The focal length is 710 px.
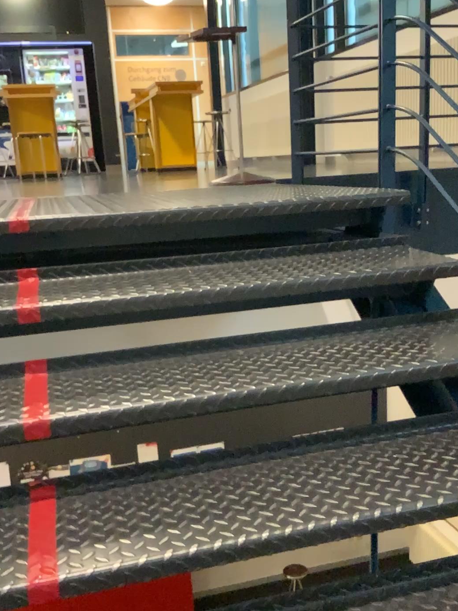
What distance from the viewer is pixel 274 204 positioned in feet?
6.97

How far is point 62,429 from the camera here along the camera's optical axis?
141 cm

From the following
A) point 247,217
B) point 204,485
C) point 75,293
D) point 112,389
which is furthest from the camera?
point 247,217

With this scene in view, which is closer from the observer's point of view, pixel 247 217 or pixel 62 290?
pixel 62 290

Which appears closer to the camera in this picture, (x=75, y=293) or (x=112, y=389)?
(x=112, y=389)

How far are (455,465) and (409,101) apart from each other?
233 centimetres

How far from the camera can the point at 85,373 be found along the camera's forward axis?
1641mm

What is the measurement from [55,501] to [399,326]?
0.99 m

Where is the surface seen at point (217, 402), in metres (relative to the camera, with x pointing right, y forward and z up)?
(-0.02, 1.48, -0.20)

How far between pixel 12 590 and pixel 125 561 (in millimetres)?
183

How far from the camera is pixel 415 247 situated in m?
2.43

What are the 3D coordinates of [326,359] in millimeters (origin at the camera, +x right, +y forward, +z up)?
(228, 1637, -126)

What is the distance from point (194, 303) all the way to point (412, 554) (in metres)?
0.78

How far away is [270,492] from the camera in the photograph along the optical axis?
54.2 inches

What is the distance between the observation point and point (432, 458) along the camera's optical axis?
1474 mm

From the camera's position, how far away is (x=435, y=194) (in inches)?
133

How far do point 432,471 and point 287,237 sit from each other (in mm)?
958

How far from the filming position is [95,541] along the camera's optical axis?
49.1 inches

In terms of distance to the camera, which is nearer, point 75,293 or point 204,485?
point 204,485

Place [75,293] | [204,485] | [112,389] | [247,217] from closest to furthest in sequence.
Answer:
[204,485] < [112,389] < [75,293] < [247,217]

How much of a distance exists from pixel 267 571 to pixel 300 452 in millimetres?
306

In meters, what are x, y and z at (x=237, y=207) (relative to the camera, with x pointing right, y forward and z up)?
(0.03, 2.08, 0.29)

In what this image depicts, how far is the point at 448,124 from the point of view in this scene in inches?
130
